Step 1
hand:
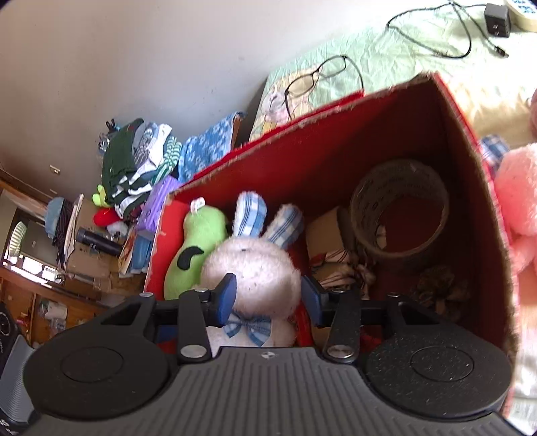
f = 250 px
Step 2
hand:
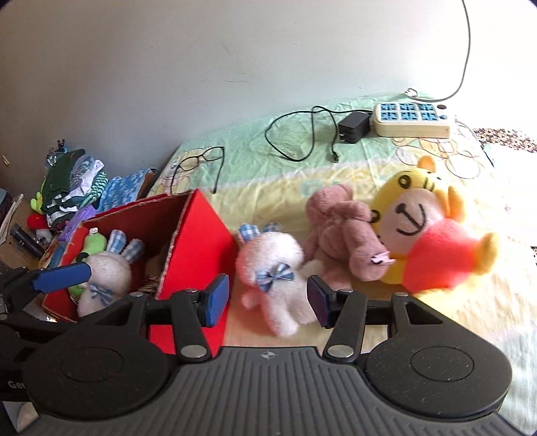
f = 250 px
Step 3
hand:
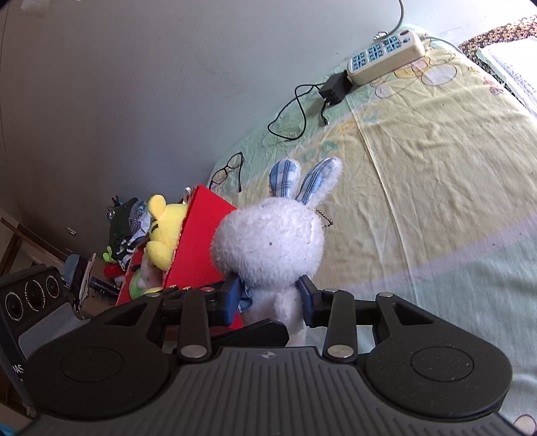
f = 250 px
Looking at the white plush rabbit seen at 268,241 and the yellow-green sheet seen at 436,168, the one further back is the yellow-green sheet.
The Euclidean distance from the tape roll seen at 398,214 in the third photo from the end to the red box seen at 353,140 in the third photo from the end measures ninety-four millimetres.
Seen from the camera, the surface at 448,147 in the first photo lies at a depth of one hundred fifty-two millimetres.
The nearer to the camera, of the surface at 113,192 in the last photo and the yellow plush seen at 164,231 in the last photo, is the yellow plush seen at 164,231 in the last photo.
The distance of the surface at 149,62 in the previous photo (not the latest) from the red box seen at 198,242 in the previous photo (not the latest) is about five hundred eighty-six millimetres.
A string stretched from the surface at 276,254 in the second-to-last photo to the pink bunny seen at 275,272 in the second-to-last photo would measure twenty millimetres.
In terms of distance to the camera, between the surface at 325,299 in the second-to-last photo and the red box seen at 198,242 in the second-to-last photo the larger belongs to the red box seen at 198,242 in the second-to-last photo.
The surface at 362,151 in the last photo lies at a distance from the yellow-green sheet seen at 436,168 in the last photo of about one hundred twenty-five millimetres.
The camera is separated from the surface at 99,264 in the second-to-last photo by two hundred ninety-three millimetres.
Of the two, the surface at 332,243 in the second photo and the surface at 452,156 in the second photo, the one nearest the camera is the surface at 332,243 in the second photo.
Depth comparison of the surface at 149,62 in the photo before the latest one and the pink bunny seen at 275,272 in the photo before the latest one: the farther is the surface at 149,62 in the photo before the latest one.
